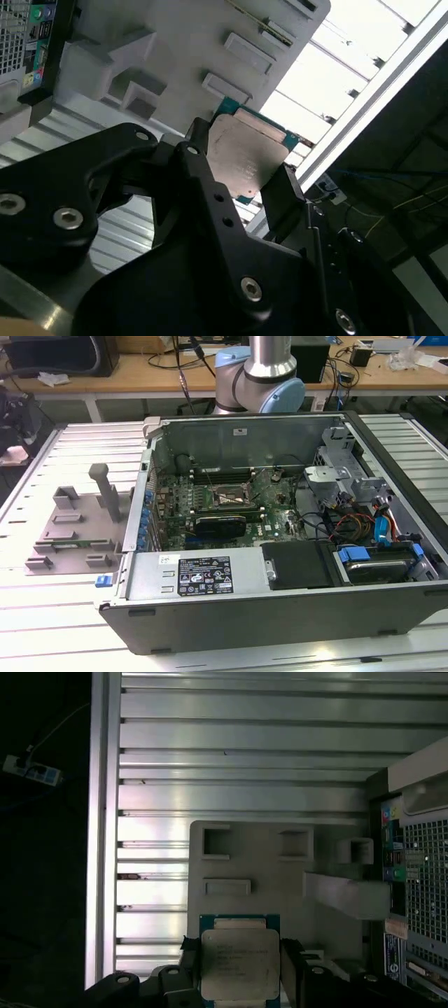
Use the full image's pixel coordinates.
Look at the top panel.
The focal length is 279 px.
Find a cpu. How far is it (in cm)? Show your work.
Pixel: (247, 156)
Edge pixels: (210, 125), (273, 173)
Apparent size = √((273 − 210)² + (173 − 125)²) = 79 px
Physical size ≈ 4.4 cm
Distance from the camera = focal length × physical size ÷ apparent size = 279 × 4.4 ÷ 79 = 15.5 cm
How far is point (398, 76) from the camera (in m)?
0.306
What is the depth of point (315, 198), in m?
1.383
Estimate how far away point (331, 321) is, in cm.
6.5
